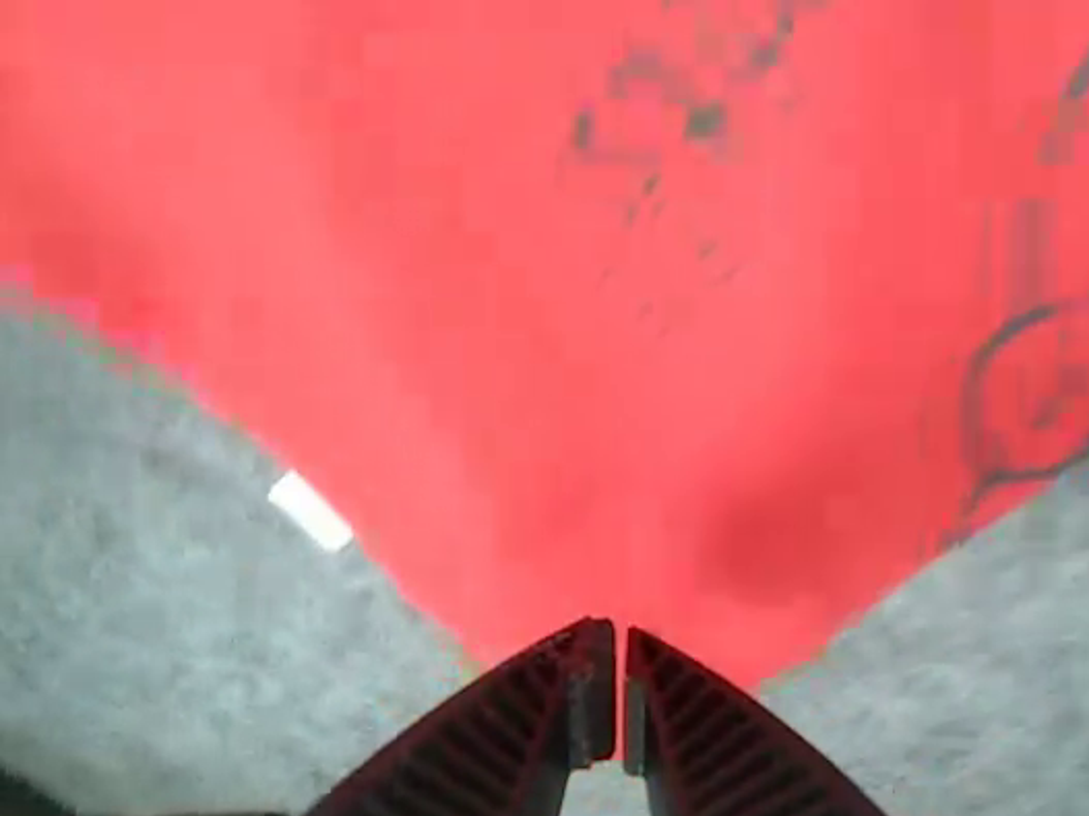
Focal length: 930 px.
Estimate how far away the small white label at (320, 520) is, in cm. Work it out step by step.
Actual size ≈ 1.8 cm
Edge pixels: (278, 482), (347, 544)
Size in the image = √((347 - 278)² + (544 - 482)²) = 93 px
Depth = focal length × actual size / size in the image = 930 × 1.8 / 93 = 18.0 cm
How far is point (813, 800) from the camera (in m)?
0.096
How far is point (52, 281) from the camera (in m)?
0.162
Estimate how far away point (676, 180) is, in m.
0.141
